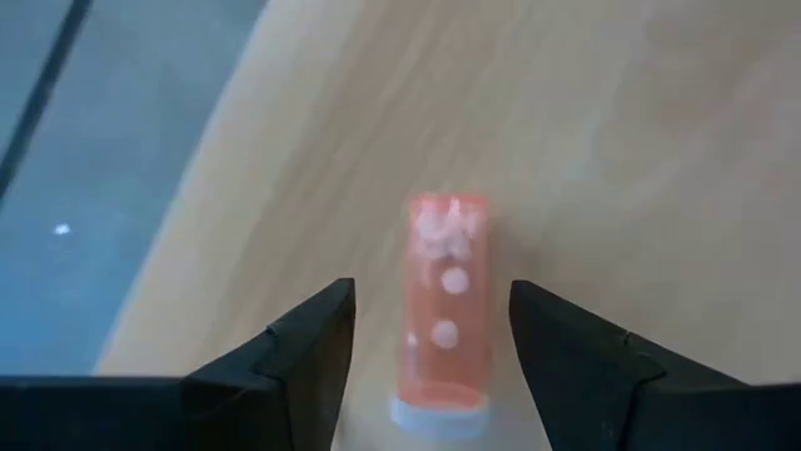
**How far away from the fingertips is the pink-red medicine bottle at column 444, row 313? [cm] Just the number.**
0.9

